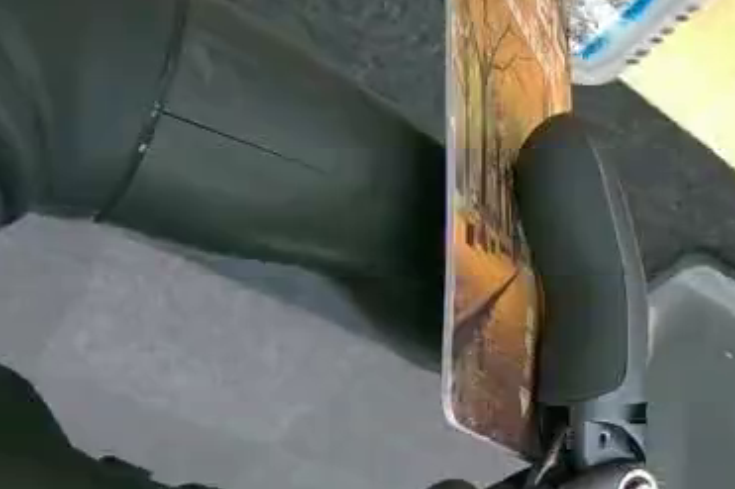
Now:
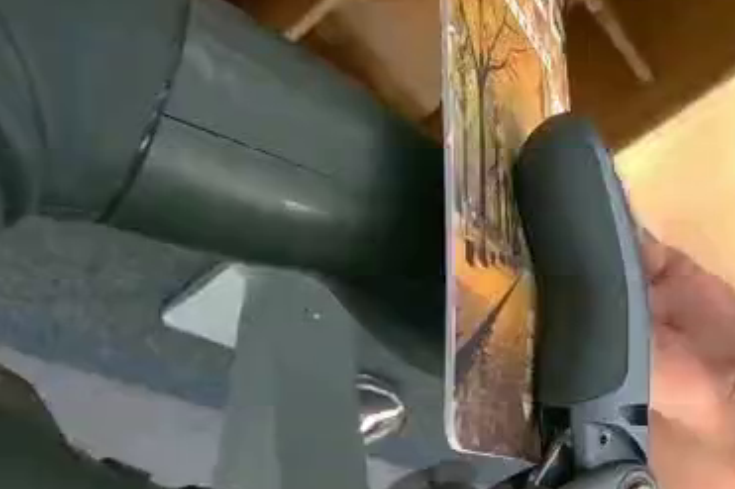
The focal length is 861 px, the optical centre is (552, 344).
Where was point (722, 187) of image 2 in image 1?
out of view
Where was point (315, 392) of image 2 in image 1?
[727, 439]
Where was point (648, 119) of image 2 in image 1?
out of view
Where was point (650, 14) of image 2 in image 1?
out of view
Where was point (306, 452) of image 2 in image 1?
out of view
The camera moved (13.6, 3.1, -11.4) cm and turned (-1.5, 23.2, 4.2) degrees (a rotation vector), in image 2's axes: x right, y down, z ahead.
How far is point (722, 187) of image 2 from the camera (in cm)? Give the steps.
In image 1: out of view, so can't triangulate
Estimated depth ≈ 53.2 cm
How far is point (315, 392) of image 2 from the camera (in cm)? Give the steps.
In image 1: (727, 439)
Lens distortion: small
Corrected for the turn = (727, 439) rotated by (1.5, -23.2, -4.2) degrees = (380, 416)
Parallax in x = 380 − 315 = 65 px
Pixels from centre = 380 − 552 = -172 px
Depth = (focal length × move right − pixels from centre × move ahead) ÷ parallax = (861 × 13.6 − (-172) × (-11.4)) ÷ 65 = (11709.6 − 1960.8) ÷ 65 = 9748.8 ÷ 65 = 150.0 cm
